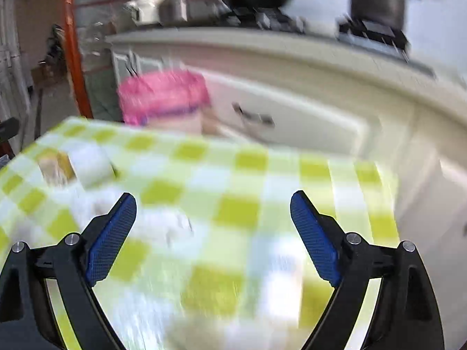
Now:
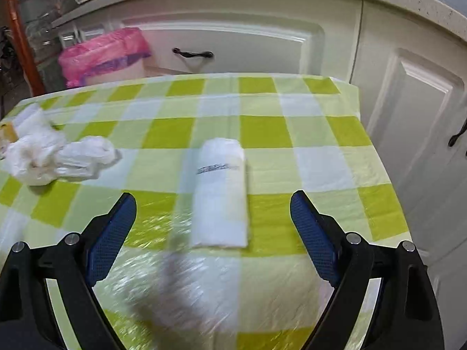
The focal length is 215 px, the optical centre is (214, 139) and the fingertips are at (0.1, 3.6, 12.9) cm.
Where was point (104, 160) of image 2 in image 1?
[179, 236]
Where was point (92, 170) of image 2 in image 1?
[165, 240]
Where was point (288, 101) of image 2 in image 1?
[340, 191]
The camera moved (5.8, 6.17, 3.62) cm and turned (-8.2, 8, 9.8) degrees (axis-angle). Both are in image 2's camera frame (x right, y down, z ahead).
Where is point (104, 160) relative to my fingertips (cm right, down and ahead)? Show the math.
Match in image 1: (179, 236)
Lens distortion: too large to triangulate
Depth by eye: about 21.1 cm
Right of the camera: about -12.0 cm
Down from the camera: about 2.4 cm
Offset = (right, down, depth) - fingertips = (-12.0, 2.4, 21.1) - (0.1, 3.6, 12.9) = (-12.1, -1.2, 8.2) cm
Would the fingertips close on that exact spot? no
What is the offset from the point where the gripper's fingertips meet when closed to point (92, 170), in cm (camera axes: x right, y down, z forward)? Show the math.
Match in image 1: (165, 240)
Lens distortion: too large to triangulate
Depth by eye: about 20.5 cm
Right of the camera: about -13.3 cm
Down from the camera: about 3.4 cm
Offset = (right, down, depth) - fingertips = (-13.3, 3.4, 20.5) - (0.1, 3.6, 12.9) = (-13.4, -0.2, 7.6) cm
Would the fingertips close on that exact spot? no
